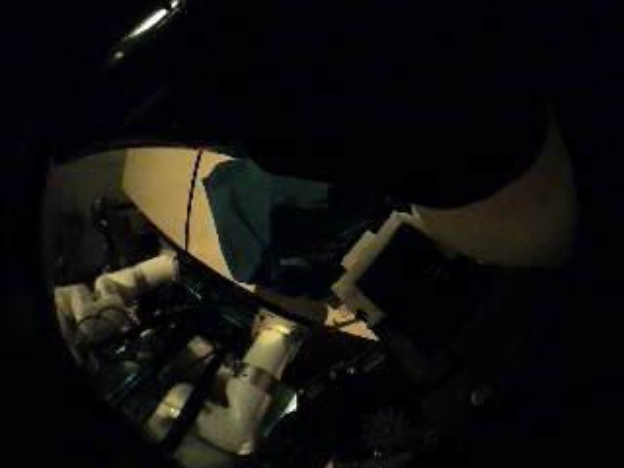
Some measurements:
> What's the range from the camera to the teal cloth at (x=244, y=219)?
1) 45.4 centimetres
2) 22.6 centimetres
2
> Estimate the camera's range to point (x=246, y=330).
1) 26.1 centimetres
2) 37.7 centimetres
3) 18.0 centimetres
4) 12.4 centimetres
2
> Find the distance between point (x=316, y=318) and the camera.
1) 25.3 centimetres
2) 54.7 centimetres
1
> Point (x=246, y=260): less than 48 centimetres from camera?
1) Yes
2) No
1
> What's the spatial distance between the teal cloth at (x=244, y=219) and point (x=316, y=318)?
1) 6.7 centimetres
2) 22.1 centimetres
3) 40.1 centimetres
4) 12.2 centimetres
2
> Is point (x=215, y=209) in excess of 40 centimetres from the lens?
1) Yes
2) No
2
